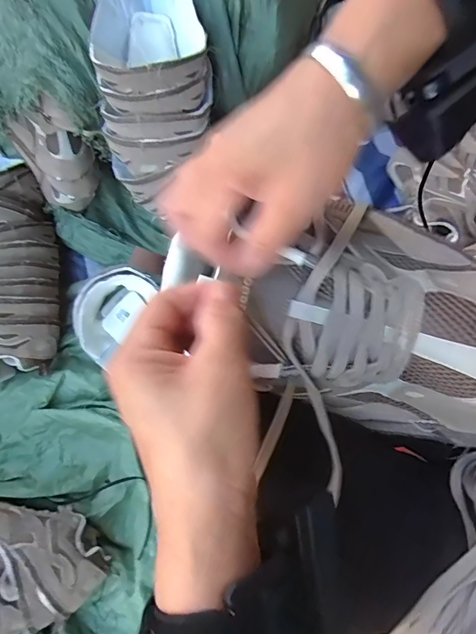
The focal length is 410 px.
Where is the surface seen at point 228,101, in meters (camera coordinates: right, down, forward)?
(-0.017, -0.407, 0.752)

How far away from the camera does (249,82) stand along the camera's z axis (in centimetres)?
75.5

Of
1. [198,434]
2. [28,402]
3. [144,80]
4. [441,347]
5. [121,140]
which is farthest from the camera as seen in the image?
[28,402]

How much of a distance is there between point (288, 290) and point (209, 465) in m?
0.12

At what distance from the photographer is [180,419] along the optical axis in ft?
0.56

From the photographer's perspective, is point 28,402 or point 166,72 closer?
point 166,72

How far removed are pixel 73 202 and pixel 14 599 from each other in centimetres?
65.8

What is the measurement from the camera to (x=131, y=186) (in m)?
0.72

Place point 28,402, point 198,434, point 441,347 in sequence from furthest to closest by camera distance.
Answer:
point 28,402 → point 441,347 → point 198,434

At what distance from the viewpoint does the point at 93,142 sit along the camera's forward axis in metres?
0.73

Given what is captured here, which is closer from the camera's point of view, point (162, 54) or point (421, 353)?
point (421, 353)

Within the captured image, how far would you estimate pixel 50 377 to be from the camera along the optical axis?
751 millimetres

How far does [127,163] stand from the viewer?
686 millimetres

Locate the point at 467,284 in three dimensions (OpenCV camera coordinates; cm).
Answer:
(14.0, -2.0, 24.3)

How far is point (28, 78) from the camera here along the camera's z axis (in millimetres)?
651

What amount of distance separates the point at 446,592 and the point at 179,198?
273 millimetres

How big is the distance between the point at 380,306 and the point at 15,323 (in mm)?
659

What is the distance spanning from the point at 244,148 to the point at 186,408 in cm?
11.7

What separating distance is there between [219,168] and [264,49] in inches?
26.75

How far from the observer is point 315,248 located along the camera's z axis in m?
0.24

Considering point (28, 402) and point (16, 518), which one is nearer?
point (16, 518)

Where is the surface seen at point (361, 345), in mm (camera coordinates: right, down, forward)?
(77, 18, 251)

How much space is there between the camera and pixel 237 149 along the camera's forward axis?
18.2cm
